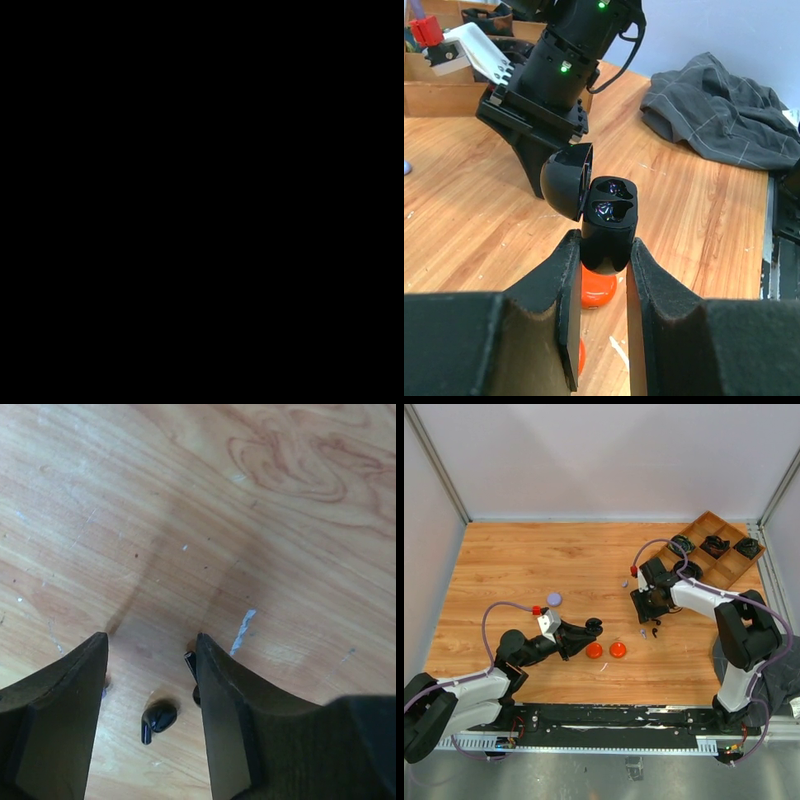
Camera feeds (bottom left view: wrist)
(1) Straight-line distance, gripper fingertips to the black earbud at (159, 718)? Use metres. Number only.
Solution: 0.045
